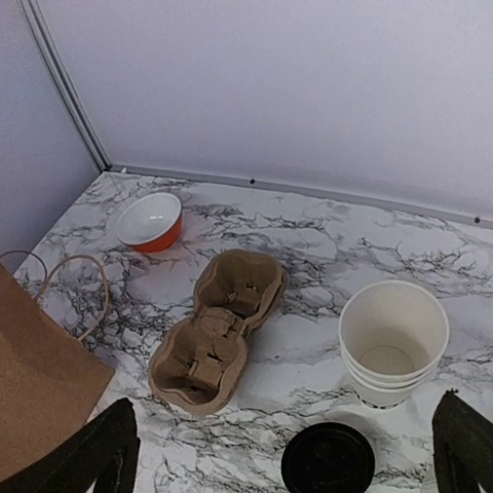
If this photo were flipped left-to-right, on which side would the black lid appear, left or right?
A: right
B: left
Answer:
B: left
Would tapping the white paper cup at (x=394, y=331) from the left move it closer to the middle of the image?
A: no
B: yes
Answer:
A: no
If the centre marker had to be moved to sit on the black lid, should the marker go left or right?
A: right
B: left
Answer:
A: right
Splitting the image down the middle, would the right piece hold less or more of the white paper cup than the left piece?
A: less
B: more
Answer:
B: more
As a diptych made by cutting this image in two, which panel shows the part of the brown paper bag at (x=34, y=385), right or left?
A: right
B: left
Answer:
B: left
